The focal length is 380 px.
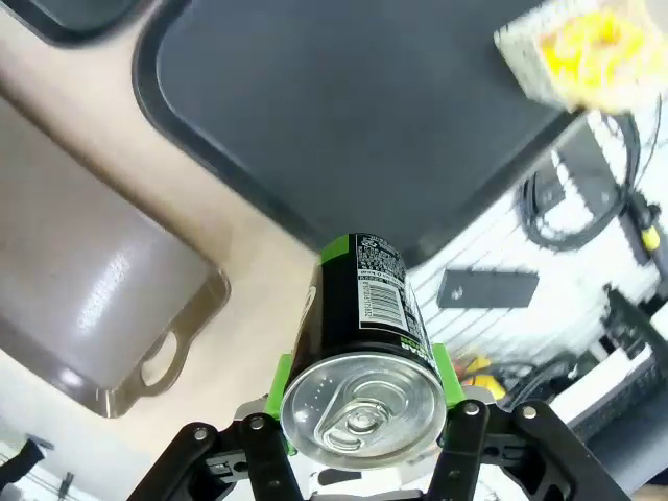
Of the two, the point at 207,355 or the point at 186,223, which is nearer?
the point at 186,223

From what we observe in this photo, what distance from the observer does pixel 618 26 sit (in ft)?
0.502

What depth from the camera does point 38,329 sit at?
0.315 metres

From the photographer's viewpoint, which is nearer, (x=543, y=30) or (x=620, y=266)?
(x=543, y=30)

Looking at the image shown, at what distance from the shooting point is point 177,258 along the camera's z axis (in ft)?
0.939

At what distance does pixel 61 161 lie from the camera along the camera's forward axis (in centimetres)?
22.7

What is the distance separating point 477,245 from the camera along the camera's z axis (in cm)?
48.6

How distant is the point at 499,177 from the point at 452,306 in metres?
0.283

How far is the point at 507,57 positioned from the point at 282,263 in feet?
0.760

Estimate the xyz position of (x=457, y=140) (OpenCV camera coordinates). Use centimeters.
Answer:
(8.4, -9.4, 25.4)

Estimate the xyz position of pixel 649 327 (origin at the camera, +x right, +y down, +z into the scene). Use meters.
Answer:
(0.401, 0.075, 0.371)

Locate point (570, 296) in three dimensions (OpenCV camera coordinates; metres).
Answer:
(0.390, 0.046, 0.561)

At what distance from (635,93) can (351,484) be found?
44.6cm

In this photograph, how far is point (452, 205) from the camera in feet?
0.928

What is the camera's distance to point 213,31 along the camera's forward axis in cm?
19.7

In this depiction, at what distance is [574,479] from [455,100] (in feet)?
0.791

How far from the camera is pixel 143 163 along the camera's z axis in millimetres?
241

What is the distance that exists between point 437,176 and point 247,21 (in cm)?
17.3

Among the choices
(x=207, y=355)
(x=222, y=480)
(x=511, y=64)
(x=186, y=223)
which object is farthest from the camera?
(x=207, y=355)

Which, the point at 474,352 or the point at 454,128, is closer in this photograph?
the point at 454,128

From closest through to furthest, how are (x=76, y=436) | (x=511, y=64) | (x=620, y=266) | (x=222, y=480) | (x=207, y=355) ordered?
(x=222, y=480) → (x=511, y=64) → (x=207, y=355) → (x=76, y=436) → (x=620, y=266)

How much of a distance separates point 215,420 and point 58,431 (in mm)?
300

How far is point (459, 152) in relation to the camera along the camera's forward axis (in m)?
0.260
